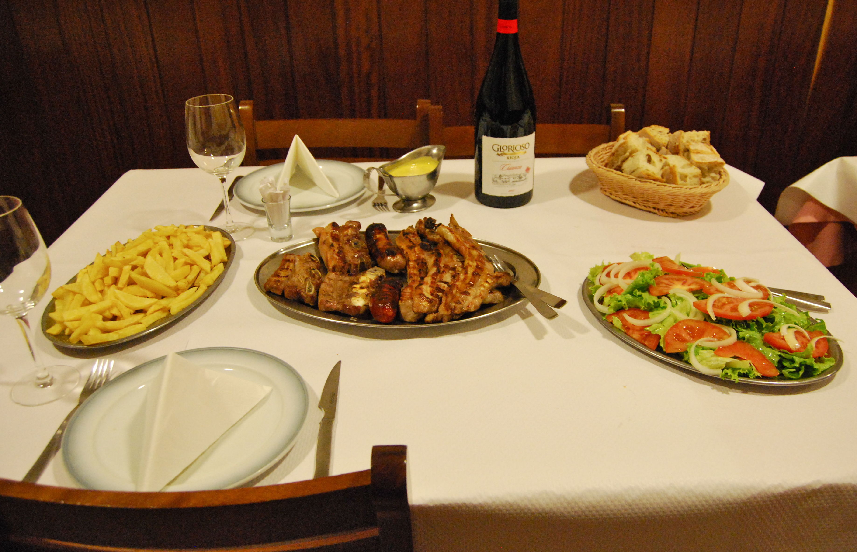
the depth at the wicker bread basket at pixel x=650, y=188? Report lengths in cm. Tell me briefly.
Answer: About 114.1 centimetres from the camera.
How long would the platter of grilled meat at pixel x=393, y=275 be if I held it up to a ruler? Report lengths in cm. Answer in a sentence.
Answer: It comes to about 36.4 centimetres.
Which is farther out, the platter of french fries at pixel x=138, y=286 or the white dinner plate at pixel x=224, y=462? Tell me briefly.
Answer: The platter of french fries.
